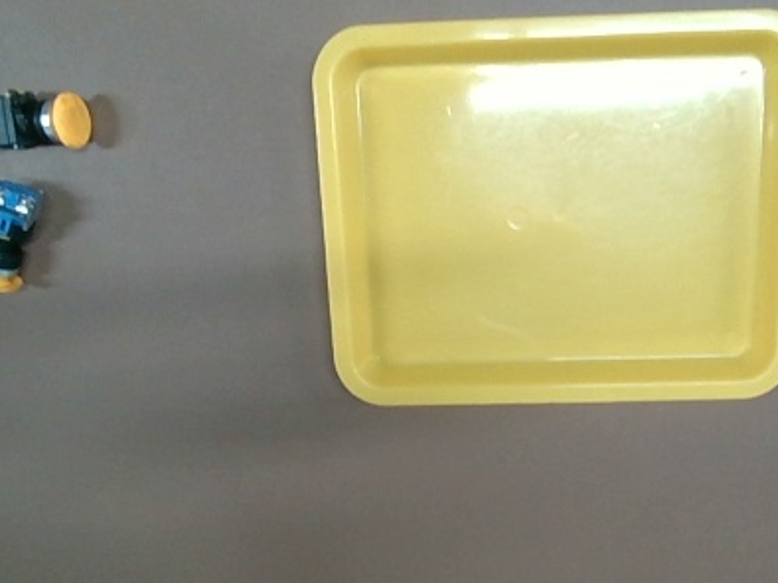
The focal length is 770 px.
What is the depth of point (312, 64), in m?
0.536
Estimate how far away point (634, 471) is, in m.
0.596
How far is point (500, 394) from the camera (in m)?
0.561
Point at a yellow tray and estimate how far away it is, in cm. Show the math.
Position in the image: (340, 202)
Opposite edges: (562, 17), (569, 401)
Size in pixels = √((569 - 562)² + (401 - 17)²) = 384 px
Physical size ≈ 26.2 cm
Distance from the camera = focal length × physical size / size in pixels = 770 × 26.2 / 384 = 52.5 cm
